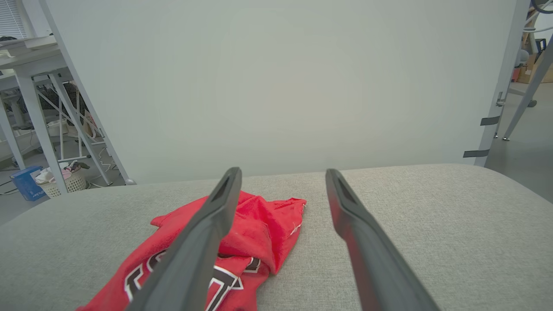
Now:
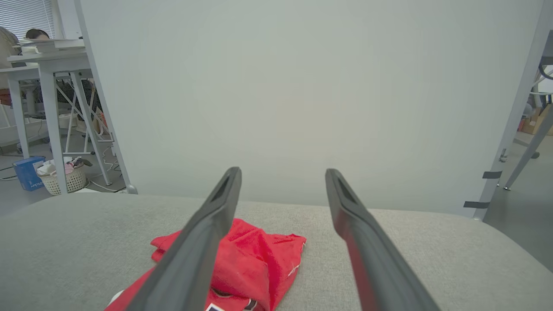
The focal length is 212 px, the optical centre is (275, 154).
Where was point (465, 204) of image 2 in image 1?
[465, 155]
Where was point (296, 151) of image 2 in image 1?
[289, 122]
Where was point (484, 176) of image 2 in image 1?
[482, 123]
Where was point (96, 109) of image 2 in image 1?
[85, 112]
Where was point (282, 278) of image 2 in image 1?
[285, 237]
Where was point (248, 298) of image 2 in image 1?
[250, 256]
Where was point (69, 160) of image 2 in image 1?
[65, 165]
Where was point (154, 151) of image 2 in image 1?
[147, 142]
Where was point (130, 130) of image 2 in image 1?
[118, 123]
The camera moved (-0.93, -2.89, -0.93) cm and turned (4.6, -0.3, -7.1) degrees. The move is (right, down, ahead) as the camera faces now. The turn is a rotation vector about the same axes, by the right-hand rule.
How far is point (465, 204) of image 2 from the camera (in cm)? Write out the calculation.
In image 1: (465, 155)
Lens distortion: too large to triangulate
Depth ~ 58.0 cm
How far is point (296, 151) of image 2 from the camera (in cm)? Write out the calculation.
In image 1: (289, 122)
Lens distortion: small
Corrected for the turn = (289, 122) rotated by (-4.6, 0.3, 7.1) degrees = (293, 141)
Shift in y = 141 - 151 = -10 px
Pixels from centre = 141 - 154 = -13 px
Depth = (focal length * move down - pixels from centre * move ahead) / shift = (212 * (-2.89) - (-13) * (-0.93)) / (-10) = (-612.68 - 12.09) / (-10) = -624.77 / (-10) = 62.5 cm
